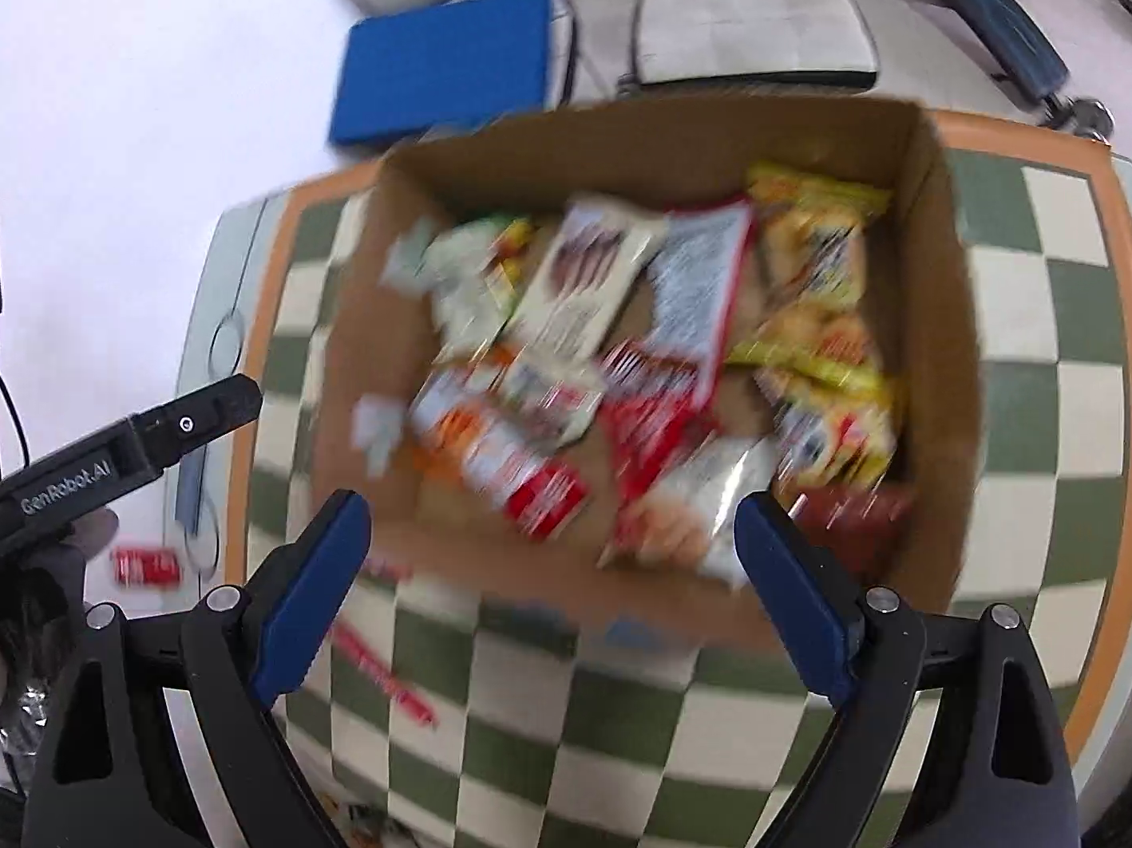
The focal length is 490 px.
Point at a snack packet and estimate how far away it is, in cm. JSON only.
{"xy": [529, 486], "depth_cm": 29.5}
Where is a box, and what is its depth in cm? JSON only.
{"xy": [666, 151], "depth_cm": 25.6}
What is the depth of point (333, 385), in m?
0.284
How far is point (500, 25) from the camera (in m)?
0.726
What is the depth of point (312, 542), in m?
0.086
